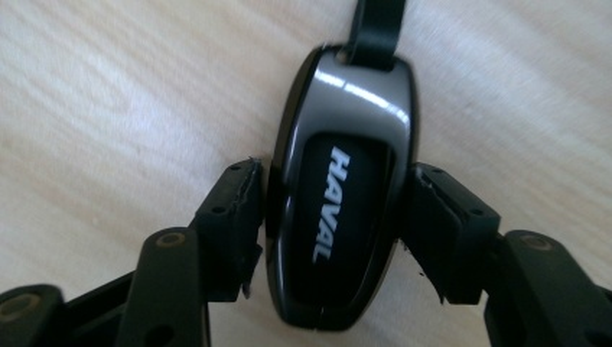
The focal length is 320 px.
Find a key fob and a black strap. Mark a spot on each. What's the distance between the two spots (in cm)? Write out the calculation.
Key fob: pixel (345, 151), depth: about 7.9 cm
Black strap: pixel (381, 16), depth: about 7.6 cm
Offset across the image: about 3.4 cm
Depth offset = 7.9 - 7.6 = 0.3 cm
Distance = sqrt(offset across the image^2 + depth offset^2) = sqrt(3.4^2 + 0.3^2) = 3.4 cm
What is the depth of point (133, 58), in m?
0.097
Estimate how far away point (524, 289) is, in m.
0.054
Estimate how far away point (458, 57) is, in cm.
9.7
